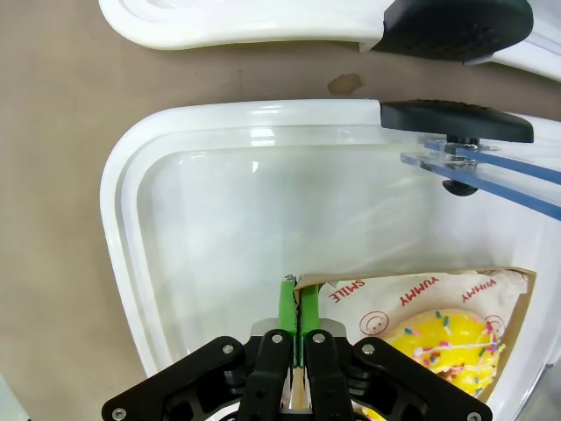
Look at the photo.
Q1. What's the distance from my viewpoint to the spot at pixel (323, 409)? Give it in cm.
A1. 7.0 centimetres

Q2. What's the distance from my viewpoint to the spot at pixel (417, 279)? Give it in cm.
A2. 15.5 centimetres

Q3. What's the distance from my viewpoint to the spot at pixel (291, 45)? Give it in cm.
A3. 13.6 centimetres

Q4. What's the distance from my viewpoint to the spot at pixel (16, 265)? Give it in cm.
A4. 17.5 centimetres

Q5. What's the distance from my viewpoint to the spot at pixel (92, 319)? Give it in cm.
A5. 18.4 centimetres

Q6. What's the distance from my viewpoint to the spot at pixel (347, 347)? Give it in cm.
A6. 10.1 centimetres

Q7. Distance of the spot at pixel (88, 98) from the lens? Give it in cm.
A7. 14.3 centimetres

